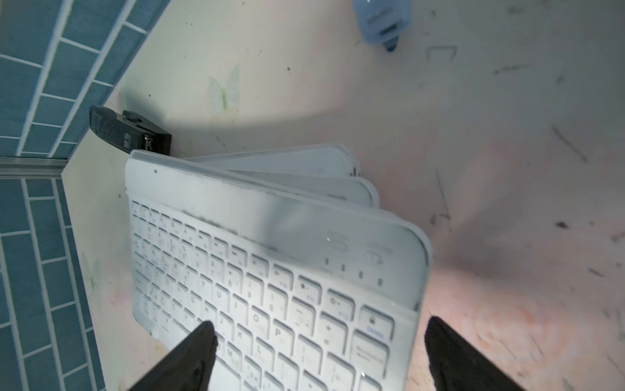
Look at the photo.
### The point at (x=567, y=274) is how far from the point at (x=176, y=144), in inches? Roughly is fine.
12 in

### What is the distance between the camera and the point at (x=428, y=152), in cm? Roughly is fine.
11 cm

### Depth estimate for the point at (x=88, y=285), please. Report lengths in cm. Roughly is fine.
44 cm

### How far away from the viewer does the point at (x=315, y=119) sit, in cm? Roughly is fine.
15 cm

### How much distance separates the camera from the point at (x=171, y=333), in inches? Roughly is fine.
7 in

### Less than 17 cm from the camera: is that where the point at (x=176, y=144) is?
no

